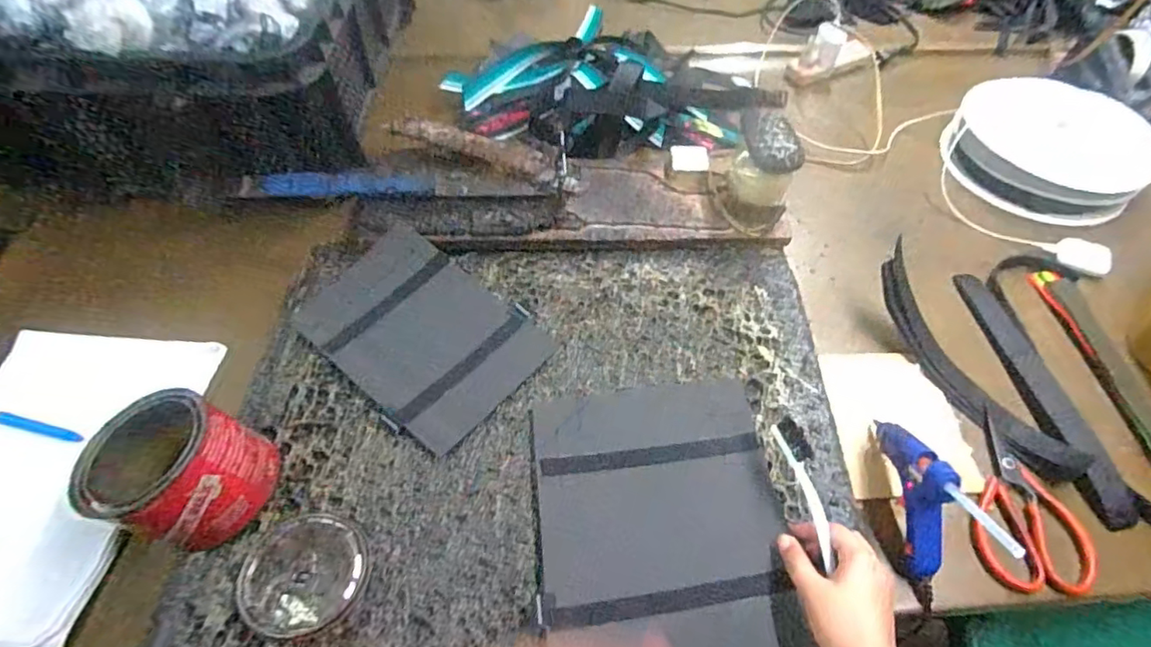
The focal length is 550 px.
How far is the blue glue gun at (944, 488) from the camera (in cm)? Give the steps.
Opposite edges: (888, 421), (926, 581)
True size: about 13.5 cm
Size in the image = sqrt((926 - 888)^2 + (581 - 421)^2) = 164 px
Depth = focal length * true size / size in the image = 550 * 13.5 / 164 = 45.3 cm
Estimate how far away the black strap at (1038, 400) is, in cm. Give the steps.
Opposite edges: (963, 274), (1130, 527)
True size: about 31.9 cm
Size in the image = sqrt((1130 - 963)^2 + (527 - 274)^2) = 303 px
Depth = focal length * true size / size in the image = 550 * 31.9 / 303 = 57.9 cm
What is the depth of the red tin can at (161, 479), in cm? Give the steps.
Opposite edges: (100, 428), (250, 523)
True size: about 14.2 cm
Size in the image = sqrt((250 - 100)^2 + (523 - 428)^2) = 178 px
Depth = focal length * true size / size in the image = 550 * 14.2 / 178 = 43.9 cm
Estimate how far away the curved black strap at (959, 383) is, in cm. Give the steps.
Opposite edges: (881, 267), (1069, 482)
True size: about 29.1 cm
Size in the image = sqrt((1069 - 881)^2 + (482 - 267)^2) = 286 px
Depth = focal length * true size / size in the image = 550 * 29.1 / 286 = 56.0 cm
